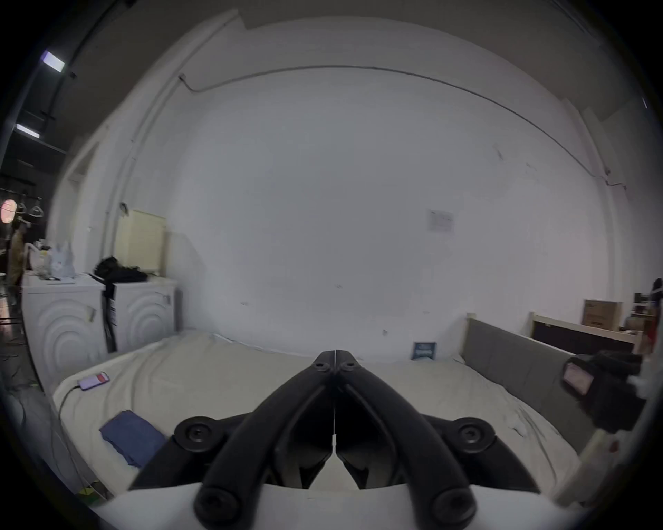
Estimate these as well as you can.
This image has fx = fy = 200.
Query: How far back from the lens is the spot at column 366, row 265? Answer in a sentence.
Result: That's 1.25m.
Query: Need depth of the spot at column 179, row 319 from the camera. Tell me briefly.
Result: 1.32m, roughly.
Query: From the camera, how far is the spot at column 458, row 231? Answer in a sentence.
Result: It's about 1.22m away.
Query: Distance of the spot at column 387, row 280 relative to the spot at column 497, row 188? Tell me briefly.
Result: Just about 1.29m.
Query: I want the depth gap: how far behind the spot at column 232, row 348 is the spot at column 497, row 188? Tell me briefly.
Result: Roughly 0.17m.
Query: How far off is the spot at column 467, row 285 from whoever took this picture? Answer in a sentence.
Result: The camera is 1.20m from the spot at column 467, row 285.
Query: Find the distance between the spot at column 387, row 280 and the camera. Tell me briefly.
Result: Looks like 1.24m.
